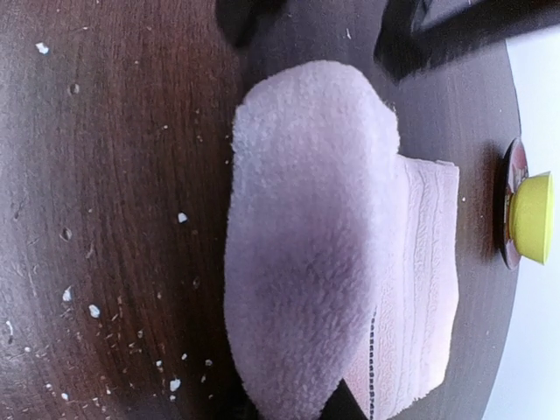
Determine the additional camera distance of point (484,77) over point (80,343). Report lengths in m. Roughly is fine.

approximately 0.18 meters

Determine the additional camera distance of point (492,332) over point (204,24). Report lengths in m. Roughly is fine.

approximately 0.22 meters

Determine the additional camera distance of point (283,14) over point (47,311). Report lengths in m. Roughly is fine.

approximately 0.04 meters

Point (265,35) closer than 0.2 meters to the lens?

yep

